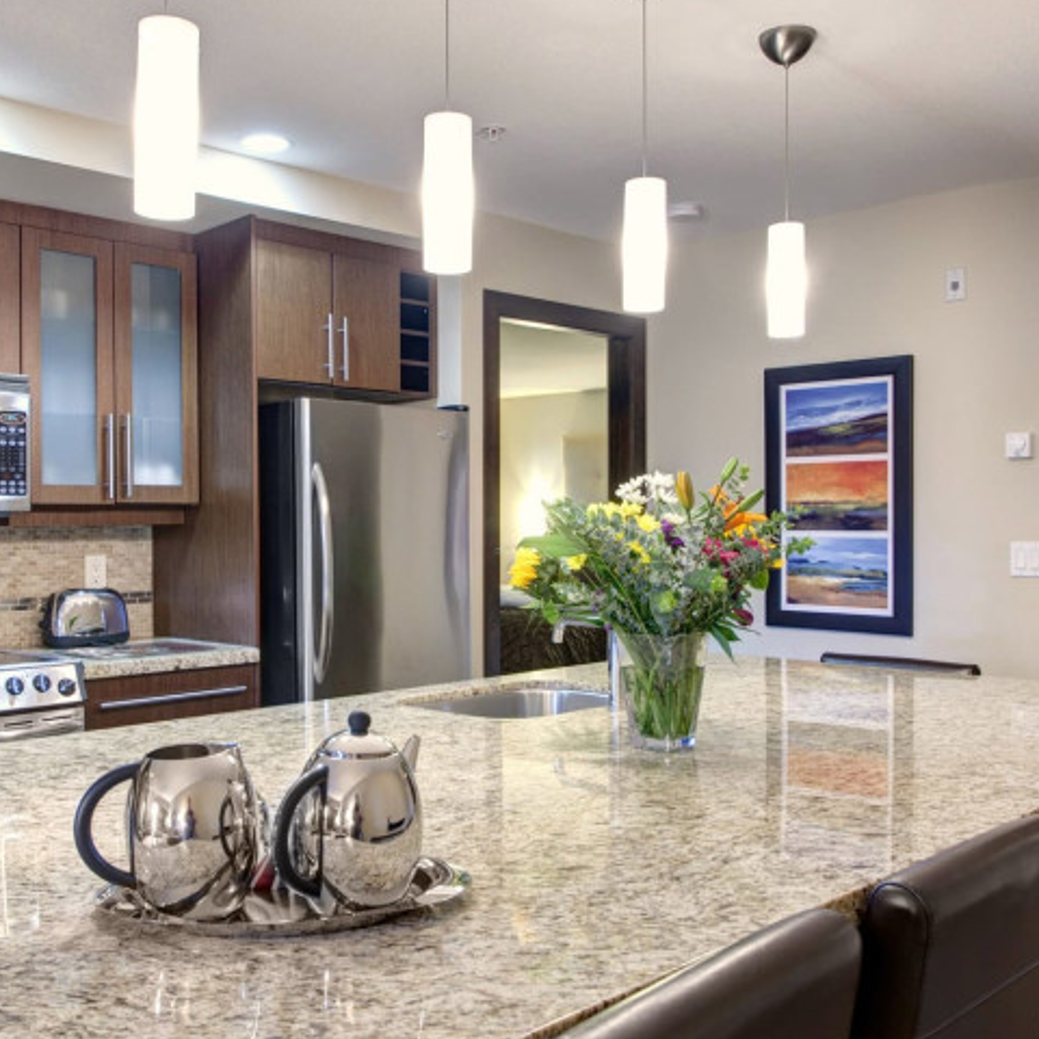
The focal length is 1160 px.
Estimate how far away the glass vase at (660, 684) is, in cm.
192.8
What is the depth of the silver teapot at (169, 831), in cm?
109.9
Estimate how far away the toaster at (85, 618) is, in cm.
370.1
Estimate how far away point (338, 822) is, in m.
1.10
